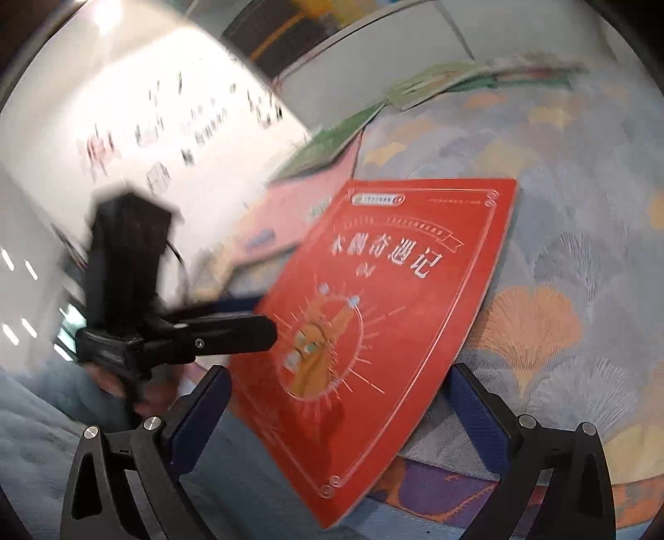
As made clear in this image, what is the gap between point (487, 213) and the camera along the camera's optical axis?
0.12 m

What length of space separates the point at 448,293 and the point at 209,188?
5.580 ft

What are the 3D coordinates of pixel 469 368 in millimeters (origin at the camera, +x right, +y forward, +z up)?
(55, 92, -31)

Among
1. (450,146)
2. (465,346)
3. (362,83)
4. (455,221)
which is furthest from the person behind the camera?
(362,83)

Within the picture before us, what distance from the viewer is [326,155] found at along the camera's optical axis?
0.31 meters

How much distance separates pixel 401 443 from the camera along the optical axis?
87 mm

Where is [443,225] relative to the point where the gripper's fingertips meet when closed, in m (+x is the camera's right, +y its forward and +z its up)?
(0.060, 0.003, 0.074)

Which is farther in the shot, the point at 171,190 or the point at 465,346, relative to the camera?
the point at 171,190

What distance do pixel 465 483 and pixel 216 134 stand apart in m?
1.98

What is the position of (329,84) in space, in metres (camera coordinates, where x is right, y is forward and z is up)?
(-0.013, 0.446, 0.478)

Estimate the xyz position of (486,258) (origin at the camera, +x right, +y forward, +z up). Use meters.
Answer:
(0.070, 0.104, 0.016)

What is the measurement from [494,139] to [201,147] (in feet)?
5.83

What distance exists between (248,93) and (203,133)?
0.58m

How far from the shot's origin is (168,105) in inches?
42.81

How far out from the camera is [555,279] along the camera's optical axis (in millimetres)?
82

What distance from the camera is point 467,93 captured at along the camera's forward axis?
0.617ft

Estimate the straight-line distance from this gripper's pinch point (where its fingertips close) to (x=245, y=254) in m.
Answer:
0.25

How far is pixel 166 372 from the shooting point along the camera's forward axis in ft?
0.48

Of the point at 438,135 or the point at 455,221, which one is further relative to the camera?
the point at 438,135

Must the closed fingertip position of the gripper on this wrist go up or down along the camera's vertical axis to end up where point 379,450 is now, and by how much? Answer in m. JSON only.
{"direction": "down", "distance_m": 0.029}

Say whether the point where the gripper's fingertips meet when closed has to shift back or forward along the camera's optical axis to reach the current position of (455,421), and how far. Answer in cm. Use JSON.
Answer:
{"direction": "back", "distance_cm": 4.6}

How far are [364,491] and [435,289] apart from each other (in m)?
0.10

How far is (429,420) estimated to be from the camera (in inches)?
3.55

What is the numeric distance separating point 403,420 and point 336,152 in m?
0.32

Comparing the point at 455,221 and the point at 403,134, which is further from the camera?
the point at 403,134

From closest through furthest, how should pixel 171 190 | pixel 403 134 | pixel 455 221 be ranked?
pixel 455 221 < pixel 403 134 < pixel 171 190

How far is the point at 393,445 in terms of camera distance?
8.9 cm
